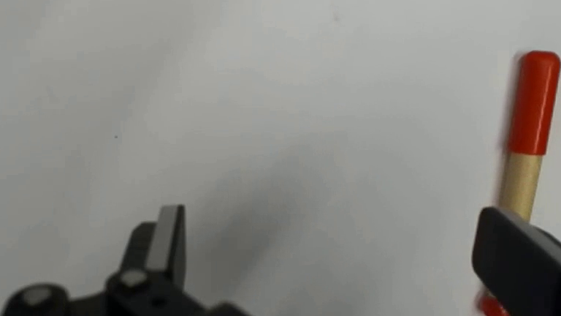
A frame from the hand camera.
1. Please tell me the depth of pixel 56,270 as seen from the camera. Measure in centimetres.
24.1 cm, roughly.
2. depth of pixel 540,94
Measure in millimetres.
Pixel 540,94 sits about 261 mm away.
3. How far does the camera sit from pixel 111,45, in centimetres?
23.2 cm.
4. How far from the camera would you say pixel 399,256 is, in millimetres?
Its depth is about 276 mm.
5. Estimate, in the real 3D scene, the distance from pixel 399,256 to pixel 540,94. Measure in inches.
That's roughly 3.9 in.
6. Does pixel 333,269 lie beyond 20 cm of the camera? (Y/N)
Y
